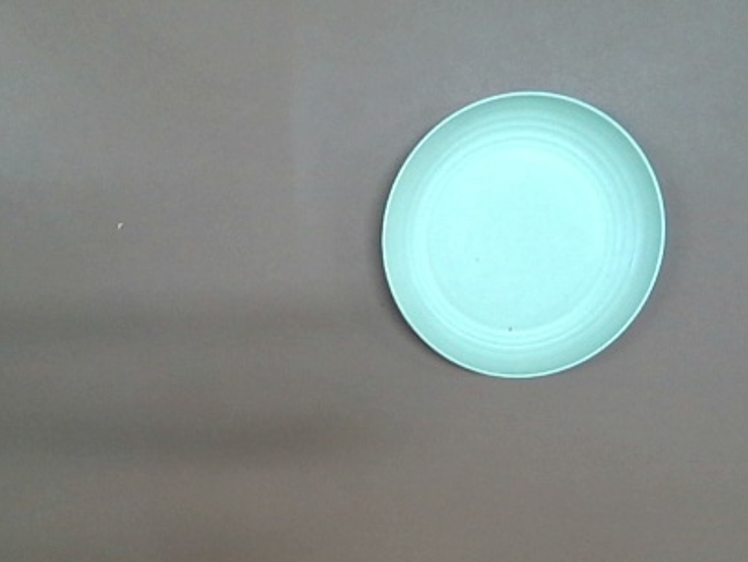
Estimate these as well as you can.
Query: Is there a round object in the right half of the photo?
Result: Yes, there is.
Query: Am I right that the green plate at column 524, row 234 is wider than 500 mm? Yes or no?
Result: no
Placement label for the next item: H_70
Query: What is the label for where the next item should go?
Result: H_70
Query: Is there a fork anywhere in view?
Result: No, there isn't.
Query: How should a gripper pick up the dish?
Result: Grip it gently by the raised rim and keep it level while lifting.
Query: distance from camera to the green plate at column 524, row 234? I need it in millimeters. Roughly is fine. Tell me briefly.
Result: Its depth is about 586 mm.
